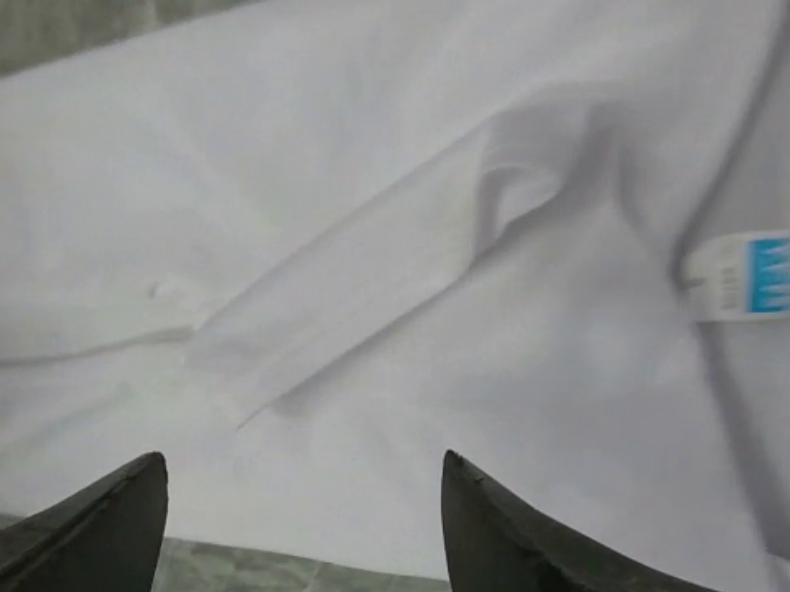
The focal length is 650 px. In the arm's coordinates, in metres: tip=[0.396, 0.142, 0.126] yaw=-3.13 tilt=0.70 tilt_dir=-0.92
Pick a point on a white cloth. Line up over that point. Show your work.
White cloth: at (407, 211)
Going straight down, the gripper lands at: (444, 353)
Error right in the image: about -0.015 m
Error up in the image: about 0.051 m
Image right, in the arm's axes = (cos(yaw), sin(yaw)) = (cos(-3.13), sin(-3.13)) = (-1.000, -0.012)
Image up, in the arm's axes = (-sin(yaw), cos(yaw)) = (0.012, -1.000)
Move = error right * image right + error up * image up = -0.015 * (-1.000, -0.012) + 0.051 * (0.012, -1.000) = (0.016, -0.051) m
Goal = tip + move = (0.396, 0.142) + (0.016, -0.051) = (0.412, 0.091) m
Distance to move = sqrt(0.016^2 + (-0.051)^2) = 0.053 m
Lined up to begin with (within 0.02 m)? 0.053 >= 0.02, so no
